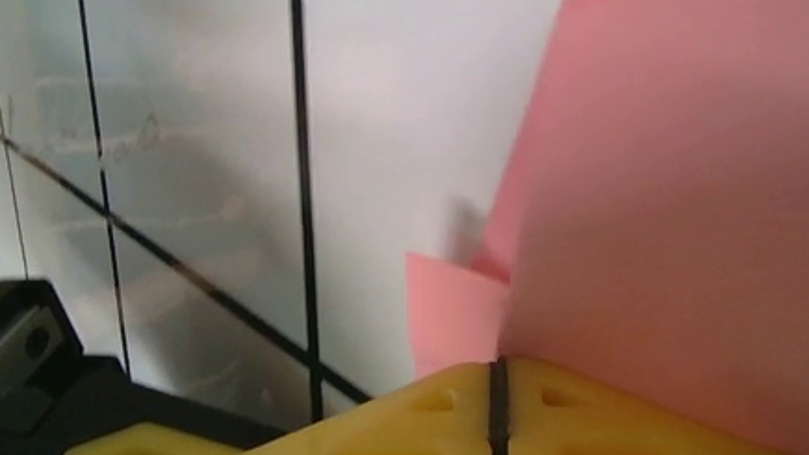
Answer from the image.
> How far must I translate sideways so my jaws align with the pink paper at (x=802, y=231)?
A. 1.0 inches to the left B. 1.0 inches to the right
B.
